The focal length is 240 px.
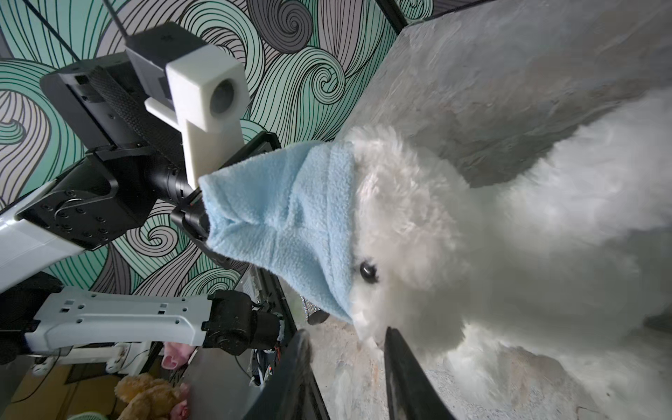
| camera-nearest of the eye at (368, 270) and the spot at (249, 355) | the eye at (368, 270) |
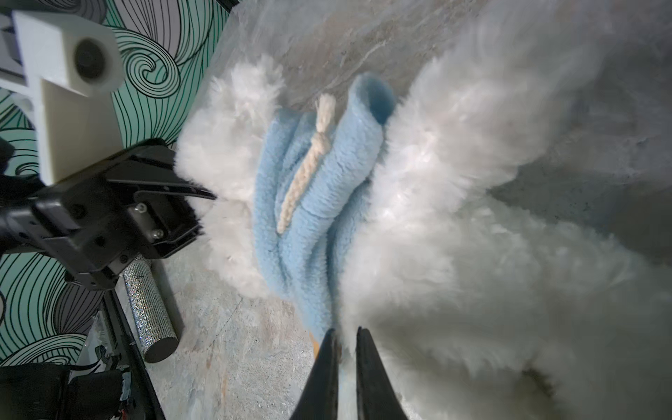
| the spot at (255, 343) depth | 25.7 centimeters |
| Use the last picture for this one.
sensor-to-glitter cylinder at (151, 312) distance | 34.7 centimeters |
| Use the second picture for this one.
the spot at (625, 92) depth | 14.3 centimeters |
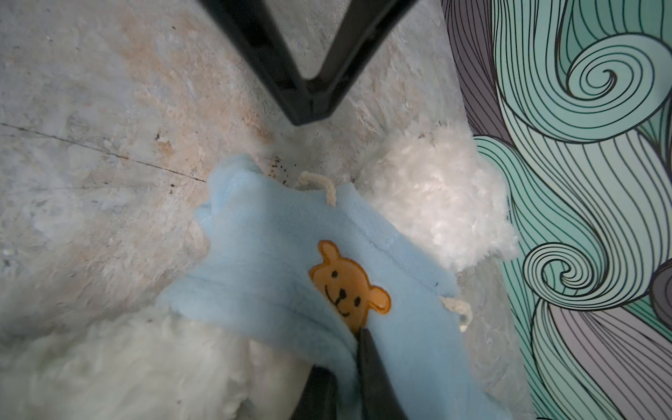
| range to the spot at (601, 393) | 41.1 centimeters |
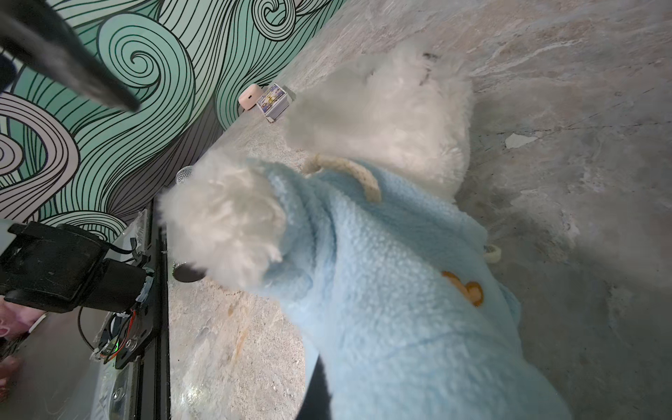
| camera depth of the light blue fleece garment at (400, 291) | 5.9 centimeters |
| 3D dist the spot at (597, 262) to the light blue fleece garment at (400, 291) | 15.2 centimeters |
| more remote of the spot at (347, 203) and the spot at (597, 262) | the spot at (597, 262) |
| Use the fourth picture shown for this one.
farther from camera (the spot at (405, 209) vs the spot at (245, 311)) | the spot at (245, 311) |
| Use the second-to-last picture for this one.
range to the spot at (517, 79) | 43.9 centimeters |
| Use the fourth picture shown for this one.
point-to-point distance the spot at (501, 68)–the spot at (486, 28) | 7.8 centimeters |
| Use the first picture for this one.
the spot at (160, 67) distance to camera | 10.9 centimeters |
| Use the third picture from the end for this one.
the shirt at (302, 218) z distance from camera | 9.6 centimeters |
